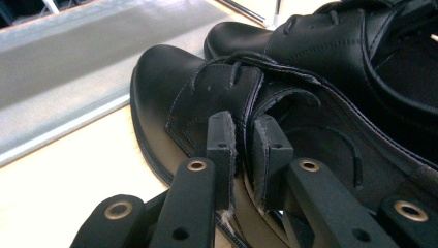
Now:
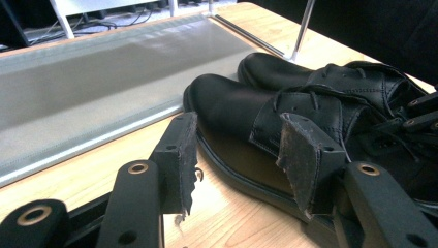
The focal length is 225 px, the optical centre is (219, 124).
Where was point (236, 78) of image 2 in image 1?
[202, 54]
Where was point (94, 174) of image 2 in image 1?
[15, 189]
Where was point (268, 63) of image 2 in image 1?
[232, 31]
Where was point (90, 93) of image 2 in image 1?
[29, 87]
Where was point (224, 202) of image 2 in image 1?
hidden
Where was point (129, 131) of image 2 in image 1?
[65, 132]
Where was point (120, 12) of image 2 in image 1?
out of view
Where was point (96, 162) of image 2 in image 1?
[20, 174]
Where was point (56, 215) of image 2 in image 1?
on the gripper
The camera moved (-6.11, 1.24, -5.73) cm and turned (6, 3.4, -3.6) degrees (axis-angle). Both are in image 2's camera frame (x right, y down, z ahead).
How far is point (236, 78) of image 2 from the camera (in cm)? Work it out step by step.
In image 1: (202, 54)
Lens distortion: small
Without the rotation = (202, 54) rotated by (-6, -3.4, 3.6) degrees = (193, 77)
Parallax in x = 193 − 236 = -43 px
Pixels from centre = 193 − 219 = -26 px
Depth = (focal length × move right − pixels from centre × move ahead) ÷ parallax = (225 × (-6.11) − (-26) × (-5.73)) ÷ (-43) = (-1374.75 − 148.98) ÷ (-43) = -1523.73 ÷ (-43) = 35.4 cm
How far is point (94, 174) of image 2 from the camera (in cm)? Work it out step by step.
In image 1: (15, 189)
Lens distortion: small
Without the rotation = (15, 189) rotated by (-6, -3.4, 3.6) degrees = (-24, 205)
Parallax in x = -24 − 94 = -118 px
Pixels from centre = -24 − 219 = -243 px
Depth = (focal length × move right − pixels from centre × move ahead) ÷ parallax = (225 × (-6.11) − (-243) × (-5.73)) ÷ (-118) = (-1374.75 − 1392.39) ÷ (-118) = -2767.14 ÷ (-118) = 23.5 cm
